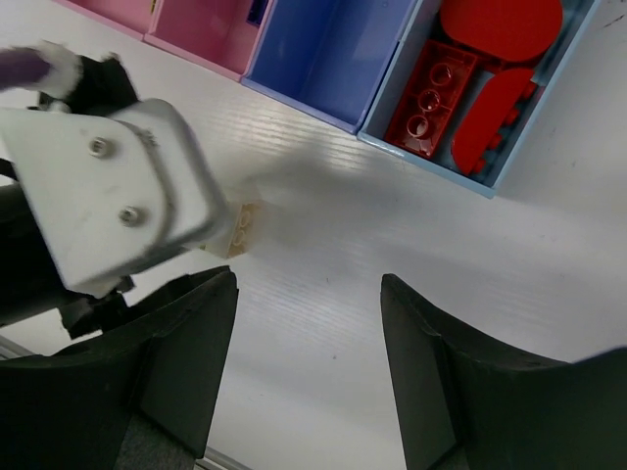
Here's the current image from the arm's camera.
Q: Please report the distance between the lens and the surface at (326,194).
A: about 29 centimetres
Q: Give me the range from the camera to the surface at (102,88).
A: about 10 centimetres
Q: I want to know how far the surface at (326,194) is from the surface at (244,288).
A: about 11 centimetres
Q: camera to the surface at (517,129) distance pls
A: about 20 centimetres
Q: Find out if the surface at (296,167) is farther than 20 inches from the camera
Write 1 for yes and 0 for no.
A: 0
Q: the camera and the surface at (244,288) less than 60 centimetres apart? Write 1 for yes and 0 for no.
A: 1
